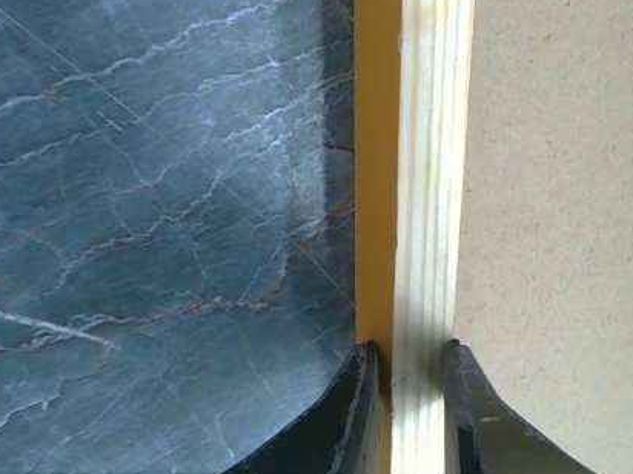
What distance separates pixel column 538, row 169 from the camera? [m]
Approximately 0.148 meters
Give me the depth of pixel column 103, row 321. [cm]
Approximately 13.1 centimeters
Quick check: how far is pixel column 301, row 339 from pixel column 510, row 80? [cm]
Approximately 7.2 centimeters
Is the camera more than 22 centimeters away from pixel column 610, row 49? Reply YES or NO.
NO
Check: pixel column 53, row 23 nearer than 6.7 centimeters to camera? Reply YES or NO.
NO
